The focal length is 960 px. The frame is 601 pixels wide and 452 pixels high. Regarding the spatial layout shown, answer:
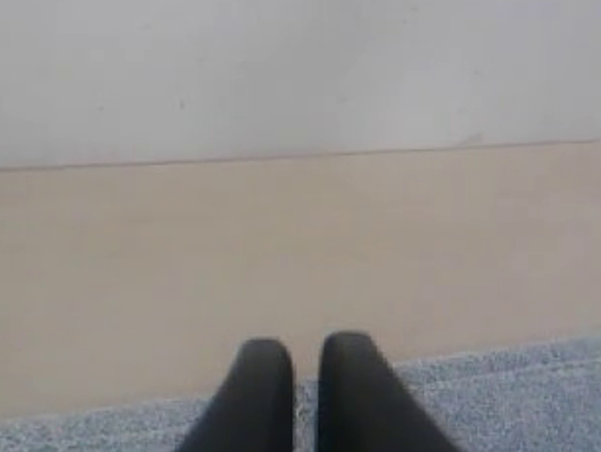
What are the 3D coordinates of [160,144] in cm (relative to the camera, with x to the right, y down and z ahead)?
(-9.7, -5.6, 66.6)

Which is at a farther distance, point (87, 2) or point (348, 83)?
point (348, 83)

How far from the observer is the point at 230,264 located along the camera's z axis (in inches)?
24.19

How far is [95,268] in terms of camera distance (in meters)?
0.597

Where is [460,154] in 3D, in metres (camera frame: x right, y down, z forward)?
(0.123, -0.055, 0.743)

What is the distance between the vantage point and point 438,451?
89 millimetres

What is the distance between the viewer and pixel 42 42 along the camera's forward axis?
0.590 meters

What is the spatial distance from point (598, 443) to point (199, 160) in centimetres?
32.2

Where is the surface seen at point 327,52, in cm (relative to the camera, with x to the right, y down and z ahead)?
(1.8, -11.8, 65.1)

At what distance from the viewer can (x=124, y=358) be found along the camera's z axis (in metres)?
0.544

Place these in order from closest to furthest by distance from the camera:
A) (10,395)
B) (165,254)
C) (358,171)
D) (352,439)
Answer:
1. (352,439)
2. (10,395)
3. (165,254)
4. (358,171)

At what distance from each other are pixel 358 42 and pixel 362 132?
79mm

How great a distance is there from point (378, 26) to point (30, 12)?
22.6 centimetres

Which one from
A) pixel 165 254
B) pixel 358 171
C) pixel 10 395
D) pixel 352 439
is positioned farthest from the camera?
pixel 358 171

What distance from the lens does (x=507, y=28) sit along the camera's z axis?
0.679 meters

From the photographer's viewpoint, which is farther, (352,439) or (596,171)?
(596,171)

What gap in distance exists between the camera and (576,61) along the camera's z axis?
0.716 meters

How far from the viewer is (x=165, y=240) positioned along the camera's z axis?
62.5 cm

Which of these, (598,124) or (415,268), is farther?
(598,124)

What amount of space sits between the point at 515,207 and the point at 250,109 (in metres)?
0.205

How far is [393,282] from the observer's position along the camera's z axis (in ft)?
2.035

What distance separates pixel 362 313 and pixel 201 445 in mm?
508
